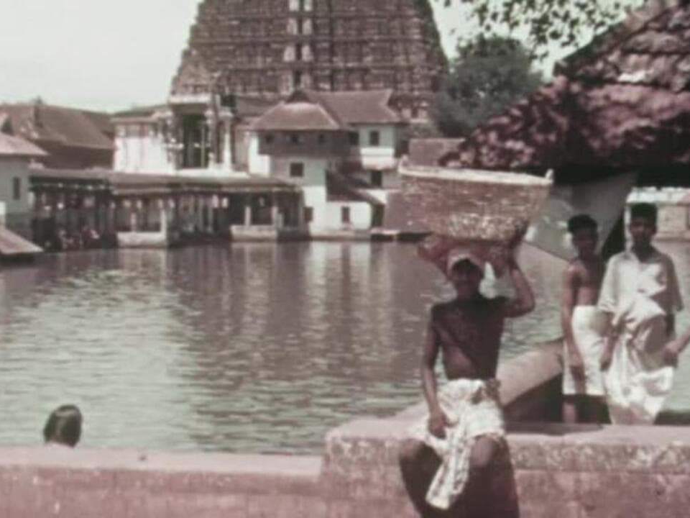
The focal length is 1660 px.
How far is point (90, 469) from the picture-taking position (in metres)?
7.26

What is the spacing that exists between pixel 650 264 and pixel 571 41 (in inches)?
168

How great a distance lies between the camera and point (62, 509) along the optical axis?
23.9ft

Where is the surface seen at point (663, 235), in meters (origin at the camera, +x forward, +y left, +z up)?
(78.37, -15.05, 1.10)

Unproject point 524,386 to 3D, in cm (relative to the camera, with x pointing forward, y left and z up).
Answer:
(907, -98, -70)

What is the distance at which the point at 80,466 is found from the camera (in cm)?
728

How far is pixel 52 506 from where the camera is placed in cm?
728

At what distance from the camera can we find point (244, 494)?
7.13m

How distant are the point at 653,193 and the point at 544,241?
230 feet

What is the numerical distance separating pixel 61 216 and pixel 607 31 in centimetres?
6021

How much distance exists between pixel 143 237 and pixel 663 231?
992 inches

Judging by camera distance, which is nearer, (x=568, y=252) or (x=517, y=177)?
(x=517, y=177)

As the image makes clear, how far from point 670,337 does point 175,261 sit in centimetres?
5102

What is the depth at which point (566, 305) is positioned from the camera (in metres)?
9.20

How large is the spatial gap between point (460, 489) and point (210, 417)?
1353 centimetres

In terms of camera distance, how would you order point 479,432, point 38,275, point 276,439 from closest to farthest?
point 479,432 → point 276,439 → point 38,275

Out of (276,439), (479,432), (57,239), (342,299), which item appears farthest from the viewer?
(57,239)

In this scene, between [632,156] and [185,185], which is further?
[185,185]

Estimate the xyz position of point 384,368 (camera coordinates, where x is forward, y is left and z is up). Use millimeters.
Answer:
(24916, -587, -1642)

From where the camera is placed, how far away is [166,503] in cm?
718

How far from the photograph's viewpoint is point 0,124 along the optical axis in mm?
64240

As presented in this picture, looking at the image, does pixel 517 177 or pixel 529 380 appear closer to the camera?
pixel 517 177

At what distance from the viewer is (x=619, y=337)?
8935 millimetres
